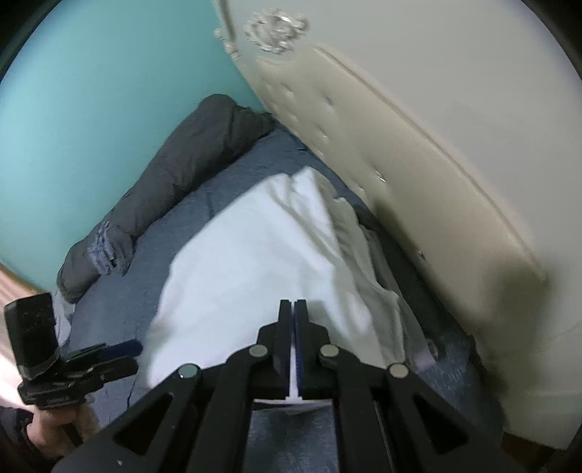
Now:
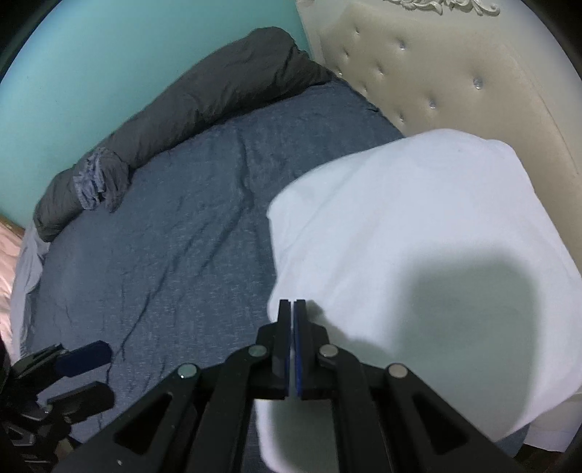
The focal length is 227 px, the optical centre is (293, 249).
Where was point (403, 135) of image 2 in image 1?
[325, 167]
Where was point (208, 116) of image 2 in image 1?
[183, 186]
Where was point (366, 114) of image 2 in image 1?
[297, 155]
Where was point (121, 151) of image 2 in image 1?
[122, 224]
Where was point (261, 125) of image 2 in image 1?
[223, 186]
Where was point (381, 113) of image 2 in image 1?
[309, 150]
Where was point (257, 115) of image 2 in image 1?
[221, 176]
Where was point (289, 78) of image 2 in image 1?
[240, 136]
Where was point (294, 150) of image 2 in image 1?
hidden
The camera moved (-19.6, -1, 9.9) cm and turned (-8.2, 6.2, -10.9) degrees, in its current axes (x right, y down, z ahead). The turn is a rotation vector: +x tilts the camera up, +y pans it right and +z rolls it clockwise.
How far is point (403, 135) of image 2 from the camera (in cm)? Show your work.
Same point in image 1: (325, 167)
Lens distortion: too large to triangulate
Estimated depth: about 45.9 cm
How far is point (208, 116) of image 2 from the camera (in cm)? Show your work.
Same point in image 1: (183, 186)
Lens distortion: too large to triangulate
Estimated depth: about 73.2 cm
